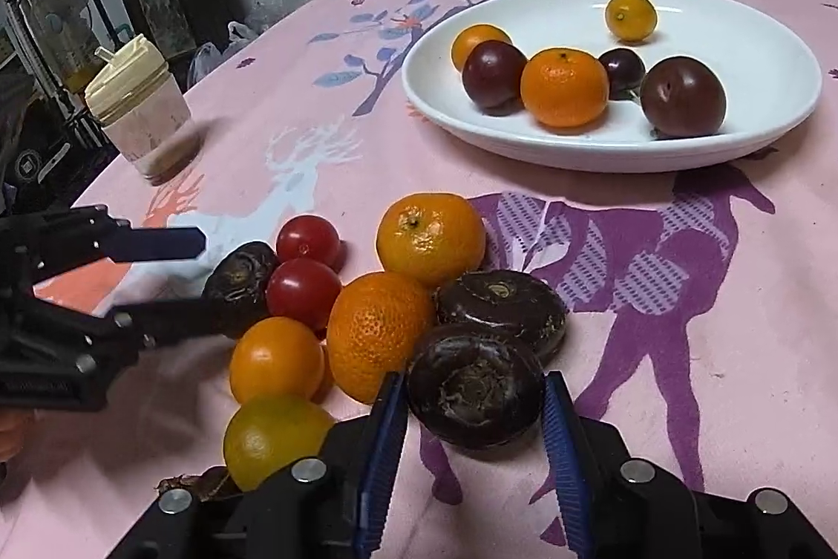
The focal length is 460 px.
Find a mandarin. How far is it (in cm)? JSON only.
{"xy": [430, 237], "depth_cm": 16.6}
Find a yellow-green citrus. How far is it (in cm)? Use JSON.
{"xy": [276, 436], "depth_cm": 11.7}
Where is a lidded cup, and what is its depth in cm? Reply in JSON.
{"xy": [139, 113], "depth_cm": 28.5}
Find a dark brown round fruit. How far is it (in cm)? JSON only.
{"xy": [474, 384], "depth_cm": 12.1}
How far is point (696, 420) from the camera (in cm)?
12.5
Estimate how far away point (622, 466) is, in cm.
7.7
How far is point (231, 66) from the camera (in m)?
0.479
